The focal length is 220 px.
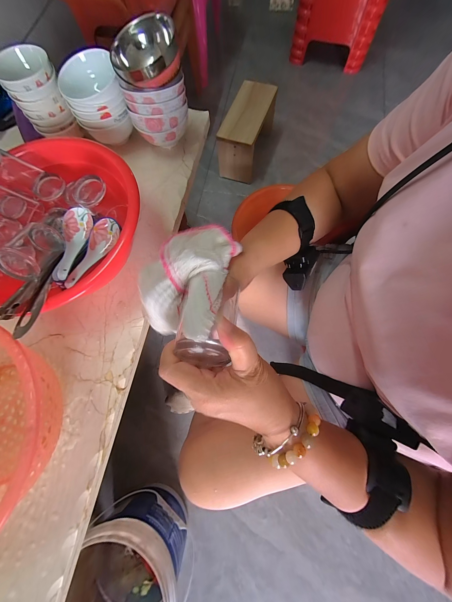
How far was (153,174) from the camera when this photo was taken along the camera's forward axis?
1.497ft

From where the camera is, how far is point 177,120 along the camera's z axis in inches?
15.97

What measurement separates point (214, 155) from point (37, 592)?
4.320 feet

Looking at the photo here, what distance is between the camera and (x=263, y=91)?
86.7 centimetres

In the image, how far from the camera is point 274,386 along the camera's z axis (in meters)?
0.18

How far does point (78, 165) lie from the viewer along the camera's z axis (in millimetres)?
396

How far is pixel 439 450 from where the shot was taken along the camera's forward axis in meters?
0.16

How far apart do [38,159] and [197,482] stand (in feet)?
1.94

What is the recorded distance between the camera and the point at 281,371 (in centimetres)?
44.7

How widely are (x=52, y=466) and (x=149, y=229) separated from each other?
409mm

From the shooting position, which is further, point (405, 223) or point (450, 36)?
point (450, 36)

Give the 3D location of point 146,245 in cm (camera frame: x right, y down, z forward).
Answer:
(-15.2, -10.6, 41.7)

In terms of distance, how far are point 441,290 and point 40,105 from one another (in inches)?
25.20

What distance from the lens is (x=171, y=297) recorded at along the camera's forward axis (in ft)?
0.70

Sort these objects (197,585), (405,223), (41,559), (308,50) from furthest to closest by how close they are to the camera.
(308,50) > (197,585) > (41,559) > (405,223)

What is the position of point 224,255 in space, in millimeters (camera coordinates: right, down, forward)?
(-1, -45, 215)

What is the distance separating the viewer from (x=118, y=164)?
350mm

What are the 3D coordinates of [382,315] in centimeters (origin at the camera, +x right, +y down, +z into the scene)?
(13.8, 1.3, 19.4)

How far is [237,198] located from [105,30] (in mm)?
675

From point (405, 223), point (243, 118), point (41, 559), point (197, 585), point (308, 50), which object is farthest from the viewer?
point (308, 50)

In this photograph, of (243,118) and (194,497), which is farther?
(243,118)

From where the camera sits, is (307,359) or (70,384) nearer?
(70,384)

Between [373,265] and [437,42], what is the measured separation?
2.01 m
